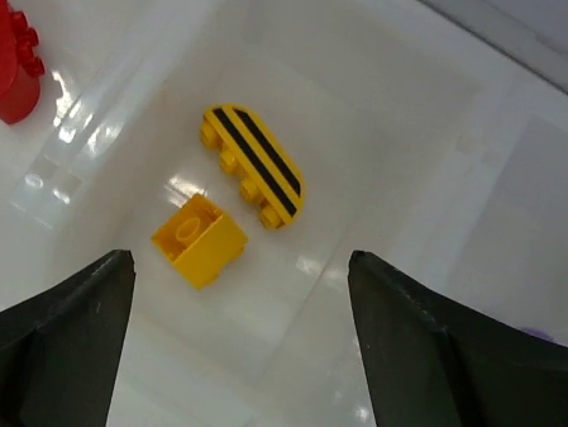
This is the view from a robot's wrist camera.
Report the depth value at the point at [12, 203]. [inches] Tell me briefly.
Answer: From the viewpoint of this photo, the point at [12, 203] is 6.2 in away.
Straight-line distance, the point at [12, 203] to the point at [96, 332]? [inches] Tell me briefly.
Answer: Going straight from the point at [12, 203] to the point at [96, 332] covers 2.8 in.
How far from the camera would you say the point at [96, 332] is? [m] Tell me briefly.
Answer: In camera coordinates, the point at [96, 332] has a depth of 0.113 m.
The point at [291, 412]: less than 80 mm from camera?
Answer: No.
